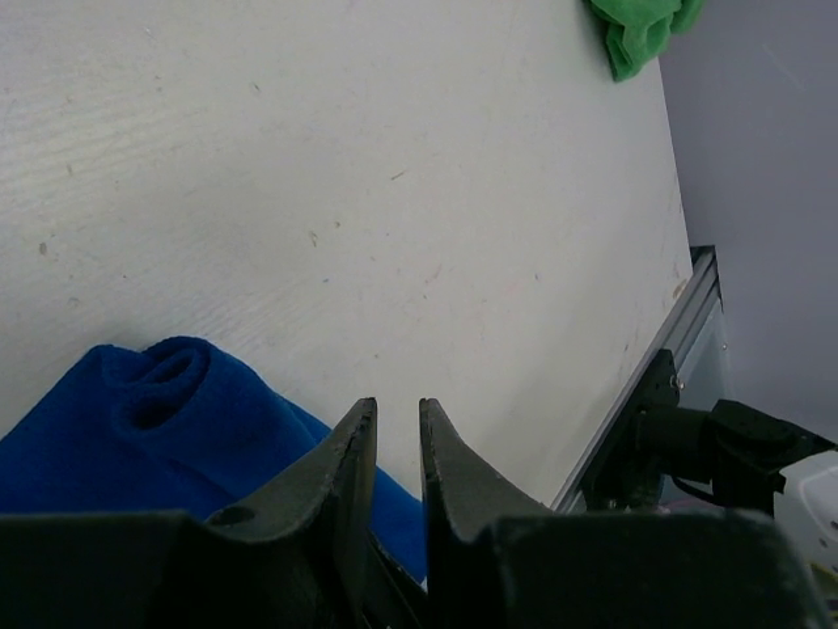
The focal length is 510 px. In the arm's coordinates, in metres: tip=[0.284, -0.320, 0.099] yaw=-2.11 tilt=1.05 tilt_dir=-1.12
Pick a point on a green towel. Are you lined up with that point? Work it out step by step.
Green towel: pixel (638, 25)
Spot straight below the gripper: (254, 372)
Offset right in the image ~ 0.288 m
Offset up in the image ~ 0.240 m
Image right, in the arm's axes = (cos(yaw), sin(yaw)) = (cos(-2.11), sin(-2.11)) = (-0.513, -0.858)
Image up, in the arm's axes = (-sin(yaw), cos(yaw)) = (0.858, -0.513)
Move = offset right * image right + offset up * image up = 0.288 * (-0.513, -0.858) + 0.240 * (0.858, -0.513) = (0.058, -0.370) m
Goal = tip + move = (0.284, -0.320) + (0.058, -0.370) = (0.342, -0.690) m
Length of the move = sqrt(0.058**2 + (-0.370)**2) = 0.375 m
Lined up (within 0.02 m)? 0.375 >= 0.02, so no
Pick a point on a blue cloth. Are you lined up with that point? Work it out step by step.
Blue cloth: pixel (173, 425)
Spot straight below the gripper: (254, 372)
Offset right in the image ~ -0.044 m
Offset up in the image ~ -0.009 m
Image right, in the arm's axes = (cos(yaw), sin(yaw)) = (cos(-2.11), sin(-2.11)) = (-0.513, -0.858)
Image up, in the arm's axes = (-sin(yaw), cos(yaw)) = (0.858, -0.513)
Move = offset right * image right + offset up * image up = -0.044 * (-0.513, -0.858) + (-0.009) * (0.858, -0.513) = (0.015, 0.042) m
Goal = tip + move = (0.284, -0.320) + (0.015, 0.042) = (0.299, -0.278) m
Length of the move = sqrt(0.015**2 + 0.042**2) = 0.045 m
Lined up (within 0.02 m)? 0.045 >= 0.02, so no
